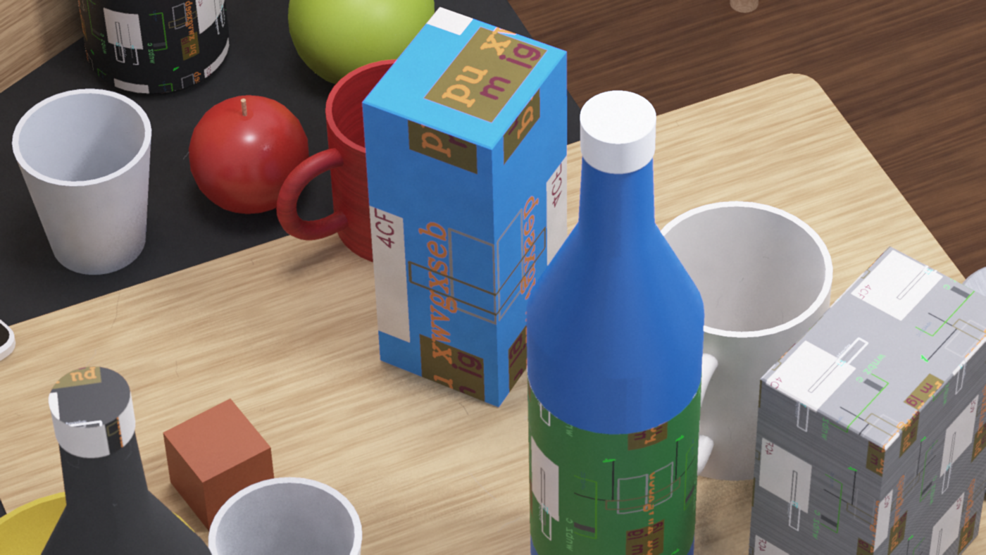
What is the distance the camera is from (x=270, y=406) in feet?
5.007

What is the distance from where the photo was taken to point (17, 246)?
160.6 cm

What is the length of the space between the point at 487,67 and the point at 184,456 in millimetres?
233

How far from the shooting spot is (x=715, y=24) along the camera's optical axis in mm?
3020

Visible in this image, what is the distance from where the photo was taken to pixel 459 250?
4.765 feet

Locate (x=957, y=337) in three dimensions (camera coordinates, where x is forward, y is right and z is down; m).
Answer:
(1.335, 0.201, 0.026)

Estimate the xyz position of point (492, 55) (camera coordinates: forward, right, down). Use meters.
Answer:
(1.433, 0.000, -0.103)

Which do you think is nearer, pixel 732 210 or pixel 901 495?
pixel 901 495

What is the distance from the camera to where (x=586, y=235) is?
1.265 meters

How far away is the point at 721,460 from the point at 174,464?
0.860 ft

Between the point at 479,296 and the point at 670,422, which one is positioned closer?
the point at 670,422

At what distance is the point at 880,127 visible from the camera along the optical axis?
2.917 metres

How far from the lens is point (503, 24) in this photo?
5.631ft

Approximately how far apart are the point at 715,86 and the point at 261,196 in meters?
1.418

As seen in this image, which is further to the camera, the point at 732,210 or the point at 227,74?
the point at 227,74

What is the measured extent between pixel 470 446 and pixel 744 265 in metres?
0.160

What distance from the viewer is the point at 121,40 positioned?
1.649 meters
